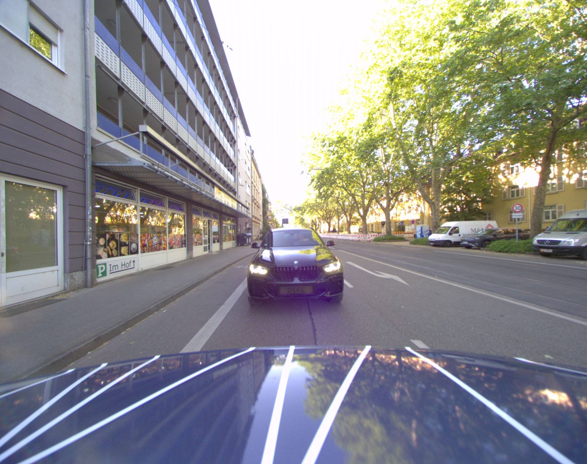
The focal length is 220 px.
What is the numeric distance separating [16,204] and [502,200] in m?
40.4

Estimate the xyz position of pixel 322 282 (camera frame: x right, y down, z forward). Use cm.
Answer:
(51, 91, 404)

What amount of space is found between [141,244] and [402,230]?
50.1 metres

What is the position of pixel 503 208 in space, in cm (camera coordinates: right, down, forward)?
(2667, -301, 2868)

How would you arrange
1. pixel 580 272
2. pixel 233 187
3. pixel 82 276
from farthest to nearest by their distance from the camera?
1. pixel 233 187
2. pixel 580 272
3. pixel 82 276

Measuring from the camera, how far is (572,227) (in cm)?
1175

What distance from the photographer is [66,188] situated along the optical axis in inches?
203

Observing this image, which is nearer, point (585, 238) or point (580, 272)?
point (580, 272)

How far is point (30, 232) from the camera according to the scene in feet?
15.0

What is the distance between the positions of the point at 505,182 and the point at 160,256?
38.1 metres

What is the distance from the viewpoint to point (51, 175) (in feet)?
15.9

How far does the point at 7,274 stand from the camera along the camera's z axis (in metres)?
4.17

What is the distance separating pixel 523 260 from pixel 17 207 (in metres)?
19.3

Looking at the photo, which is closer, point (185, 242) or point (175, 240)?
point (175, 240)

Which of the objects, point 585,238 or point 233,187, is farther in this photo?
point 233,187

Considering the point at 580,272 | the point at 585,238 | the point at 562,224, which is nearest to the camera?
the point at 580,272

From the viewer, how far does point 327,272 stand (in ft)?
13.9

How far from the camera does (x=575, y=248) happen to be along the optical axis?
35.6 ft

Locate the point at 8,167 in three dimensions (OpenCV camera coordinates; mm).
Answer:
(-5189, -1173, 4078)

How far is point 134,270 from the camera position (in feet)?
25.2

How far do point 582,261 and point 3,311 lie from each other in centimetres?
2043

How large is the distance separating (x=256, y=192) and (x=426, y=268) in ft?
122

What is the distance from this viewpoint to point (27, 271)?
4495 mm
